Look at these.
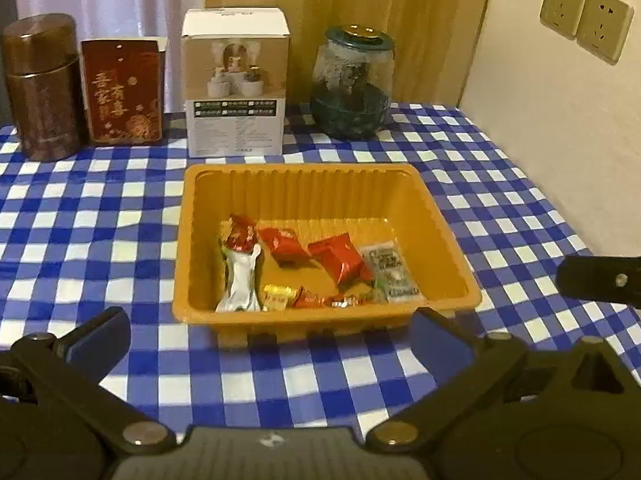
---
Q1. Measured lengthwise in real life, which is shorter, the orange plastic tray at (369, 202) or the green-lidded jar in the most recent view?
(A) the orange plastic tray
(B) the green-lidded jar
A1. B

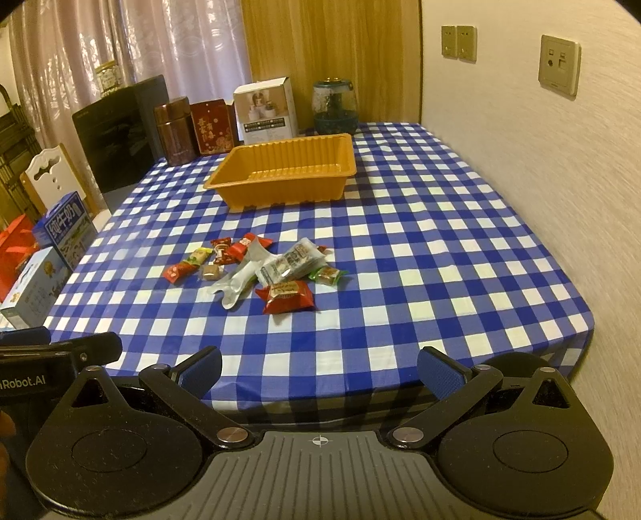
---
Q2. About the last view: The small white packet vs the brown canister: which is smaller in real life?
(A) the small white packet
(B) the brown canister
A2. A

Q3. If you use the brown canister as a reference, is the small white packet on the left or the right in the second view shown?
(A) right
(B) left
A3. A

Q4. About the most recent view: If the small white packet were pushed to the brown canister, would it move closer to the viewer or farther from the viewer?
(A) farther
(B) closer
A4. A

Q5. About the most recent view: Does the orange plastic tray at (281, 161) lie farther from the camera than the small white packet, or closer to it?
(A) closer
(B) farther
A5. B

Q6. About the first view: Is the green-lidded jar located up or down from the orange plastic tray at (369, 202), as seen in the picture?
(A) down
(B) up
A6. B

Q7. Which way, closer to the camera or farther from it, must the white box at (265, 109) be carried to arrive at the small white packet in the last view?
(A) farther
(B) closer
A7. B

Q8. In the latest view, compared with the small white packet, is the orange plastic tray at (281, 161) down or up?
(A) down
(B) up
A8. B

